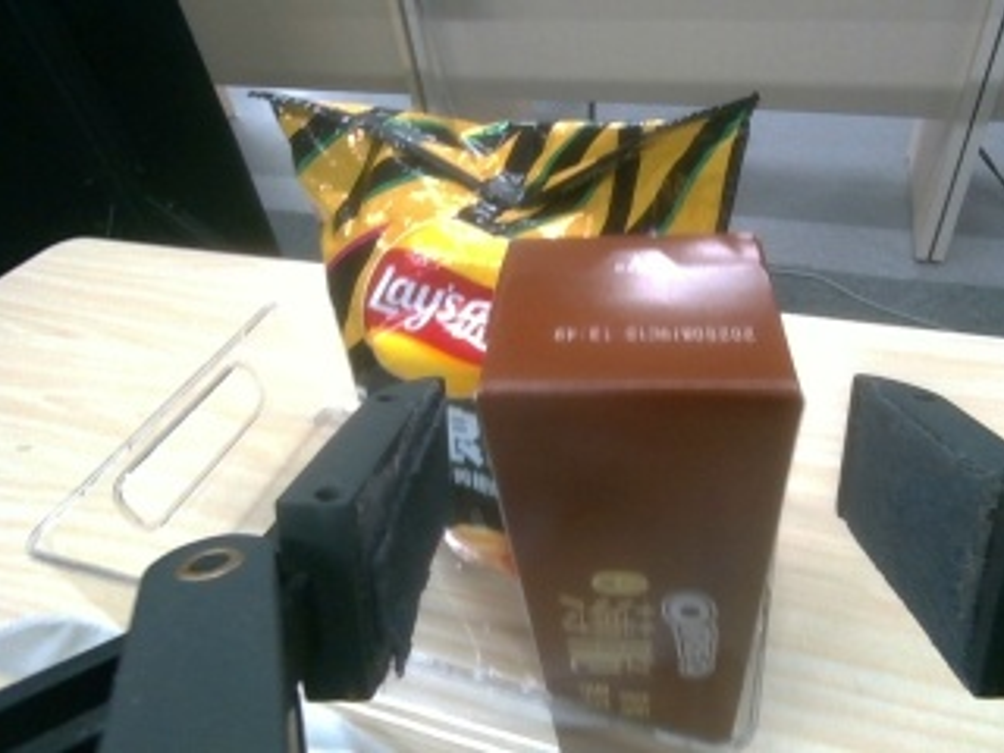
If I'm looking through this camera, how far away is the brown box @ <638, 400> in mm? It's roughly 108 millimeters from the lens.
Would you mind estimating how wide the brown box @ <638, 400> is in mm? roughly 52 millimeters
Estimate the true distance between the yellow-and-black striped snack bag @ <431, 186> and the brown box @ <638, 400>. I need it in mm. I get 124 millimeters.
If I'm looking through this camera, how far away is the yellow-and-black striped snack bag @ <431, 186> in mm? Close to 202 millimeters.
